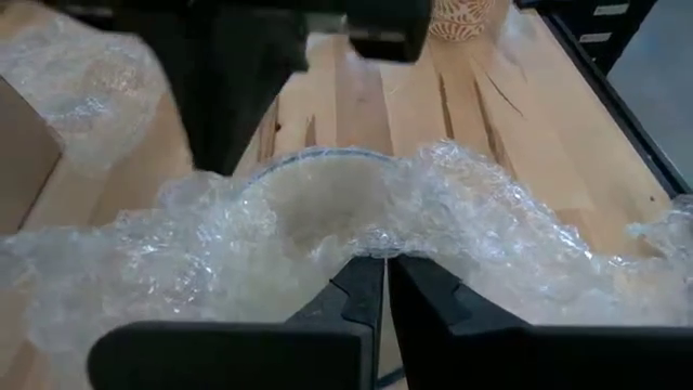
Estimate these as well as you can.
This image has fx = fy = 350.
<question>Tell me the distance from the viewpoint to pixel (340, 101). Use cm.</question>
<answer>31 centimetres</answer>
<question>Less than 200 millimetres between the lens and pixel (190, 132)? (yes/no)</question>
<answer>Yes</answer>
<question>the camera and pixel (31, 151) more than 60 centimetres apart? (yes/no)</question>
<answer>No</answer>
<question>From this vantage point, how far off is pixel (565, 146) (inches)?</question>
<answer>11 inches</answer>
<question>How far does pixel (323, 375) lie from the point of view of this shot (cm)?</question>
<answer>4 centimetres</answer>
